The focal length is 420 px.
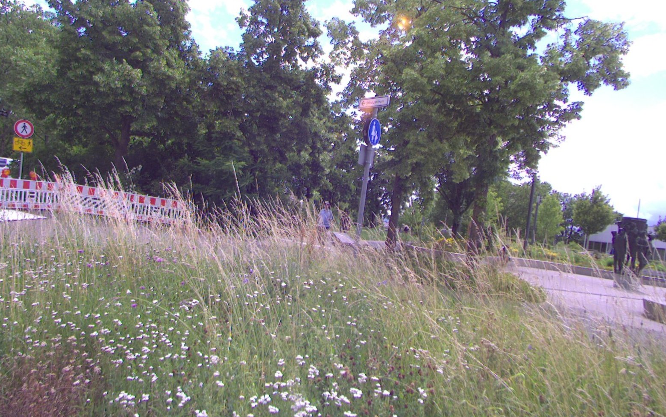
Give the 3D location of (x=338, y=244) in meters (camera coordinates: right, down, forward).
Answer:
(0.06, 0.51, 6.14)

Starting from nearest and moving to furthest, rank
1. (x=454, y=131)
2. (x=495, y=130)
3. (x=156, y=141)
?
(x=495, y=130) < (x=454, y=131) < (x=156, y=141)

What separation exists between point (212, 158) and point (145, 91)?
366 centimetres

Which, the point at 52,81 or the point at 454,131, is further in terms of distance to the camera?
the point at 52,81

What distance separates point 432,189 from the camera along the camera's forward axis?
58.8ft

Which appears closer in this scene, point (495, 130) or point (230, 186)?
point (495, 130)

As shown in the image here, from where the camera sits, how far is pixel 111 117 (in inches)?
614

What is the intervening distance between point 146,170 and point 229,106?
6341 mm

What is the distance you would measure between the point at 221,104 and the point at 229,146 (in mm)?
1767

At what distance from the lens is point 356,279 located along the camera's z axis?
18.7 ft

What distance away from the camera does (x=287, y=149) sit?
59.4ft

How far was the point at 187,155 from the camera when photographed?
57.1 feet

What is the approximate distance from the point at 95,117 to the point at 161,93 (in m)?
2.93

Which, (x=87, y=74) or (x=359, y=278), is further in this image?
(x=87, y=74)

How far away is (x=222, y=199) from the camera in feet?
53.2

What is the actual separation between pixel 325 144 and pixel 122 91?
8526 millimetres

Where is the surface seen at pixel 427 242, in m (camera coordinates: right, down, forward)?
(4.90, 1.71, 22.37)

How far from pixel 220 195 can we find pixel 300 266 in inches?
468

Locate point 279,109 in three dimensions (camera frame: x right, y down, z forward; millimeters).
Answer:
(-2298, -4045, 17798)

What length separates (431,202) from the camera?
1824cm

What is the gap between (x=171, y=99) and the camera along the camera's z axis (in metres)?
16.9

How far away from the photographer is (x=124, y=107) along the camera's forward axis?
14.5 metres

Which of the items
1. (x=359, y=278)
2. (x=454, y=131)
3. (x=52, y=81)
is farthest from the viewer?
(x=52, y=81)
